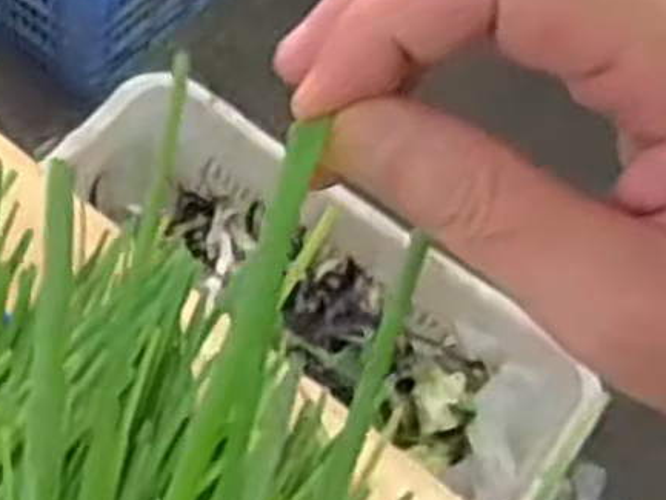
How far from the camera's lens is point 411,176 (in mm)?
239

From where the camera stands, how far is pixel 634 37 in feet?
0.727

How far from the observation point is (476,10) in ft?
0.729

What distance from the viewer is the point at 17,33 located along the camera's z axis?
1.607m

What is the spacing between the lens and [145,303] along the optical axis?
1.931ft
